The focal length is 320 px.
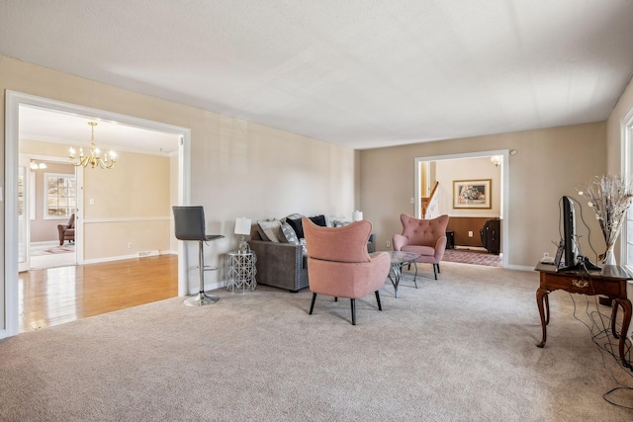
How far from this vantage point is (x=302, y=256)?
4188mm

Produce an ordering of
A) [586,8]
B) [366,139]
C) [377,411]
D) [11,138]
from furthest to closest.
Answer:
[366,139]
[11,138]
[586,8]
[377,411]

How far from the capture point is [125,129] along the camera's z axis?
5445 mm

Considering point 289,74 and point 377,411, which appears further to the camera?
point 289,74

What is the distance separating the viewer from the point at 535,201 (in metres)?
5.38

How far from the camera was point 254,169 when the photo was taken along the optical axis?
16.5ft

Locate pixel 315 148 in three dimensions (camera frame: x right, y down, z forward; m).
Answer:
(-0.03, -1.20, 6.26)

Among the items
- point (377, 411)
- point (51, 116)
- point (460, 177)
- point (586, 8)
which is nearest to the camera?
point (377, 411)

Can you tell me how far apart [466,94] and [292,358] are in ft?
10.9

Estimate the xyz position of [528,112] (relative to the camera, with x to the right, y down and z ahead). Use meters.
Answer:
(2.87, -1.34, 4.39)

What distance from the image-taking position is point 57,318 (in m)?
3.21

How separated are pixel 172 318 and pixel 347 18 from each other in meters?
3.05

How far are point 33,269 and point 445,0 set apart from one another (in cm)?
712

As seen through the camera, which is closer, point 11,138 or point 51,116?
point 11,138

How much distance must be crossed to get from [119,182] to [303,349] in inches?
248

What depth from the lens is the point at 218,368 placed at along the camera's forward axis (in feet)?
7.25

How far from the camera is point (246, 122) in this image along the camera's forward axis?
4883mm

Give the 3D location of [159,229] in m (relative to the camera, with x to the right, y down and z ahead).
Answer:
(-3.71, 0.45, 7.69)

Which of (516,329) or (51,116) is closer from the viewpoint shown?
(516,329)

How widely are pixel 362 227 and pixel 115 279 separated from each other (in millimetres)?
4167

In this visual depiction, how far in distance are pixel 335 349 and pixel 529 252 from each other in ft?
14.9

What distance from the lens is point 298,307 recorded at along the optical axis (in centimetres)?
352

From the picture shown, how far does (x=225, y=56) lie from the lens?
2770 millimetres
